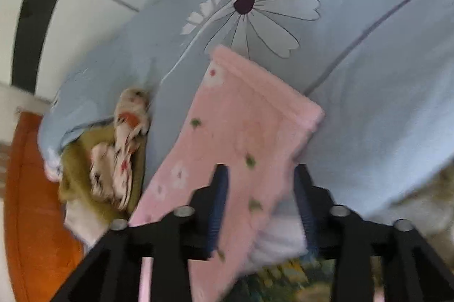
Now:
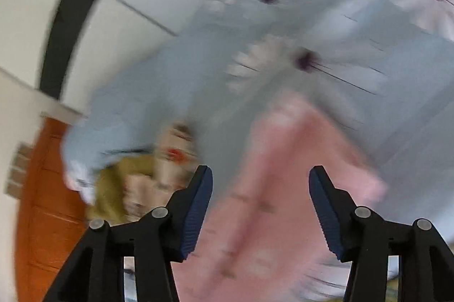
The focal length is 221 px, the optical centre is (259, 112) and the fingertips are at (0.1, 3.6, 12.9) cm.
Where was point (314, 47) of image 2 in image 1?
out of view
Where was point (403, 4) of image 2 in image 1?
out of view
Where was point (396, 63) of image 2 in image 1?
out of view
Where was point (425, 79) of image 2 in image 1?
out of view
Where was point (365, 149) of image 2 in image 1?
[301, 76]
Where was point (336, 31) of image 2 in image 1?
out of view
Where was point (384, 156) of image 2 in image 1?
[319, 79]
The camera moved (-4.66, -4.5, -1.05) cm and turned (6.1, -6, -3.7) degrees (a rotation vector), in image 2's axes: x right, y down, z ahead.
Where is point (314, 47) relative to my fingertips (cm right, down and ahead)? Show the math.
Same point in image 1: out of view, so can't triangulate
Depth ≈ 29.1 cm
Right of the camera ≈ 7.7 cm
Down from the camera ≈ -9.0 cm
From the fingertips = (right, down, depth) − fingertips = (7.7, -9.0, 29.1) − (0.1, 3.6, 12.9) = (7.6, -12.6, 16.2) cm
Between the fingers? no
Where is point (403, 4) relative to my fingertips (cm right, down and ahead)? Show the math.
Same point in image 1: out of view, so can't triangulate
Depth ≈ 20.7 cm
Right of the camera ≈ 18.1 cm
Down from the camera ≈ -13.5 cm
From the fingertips = (right, down, depth) − fingertips = (18.1, -13.5, 20.7) − (0.1, 3.6, 12.9) = (18.0, -17.1, 7.8) cm
Between the fingers? no
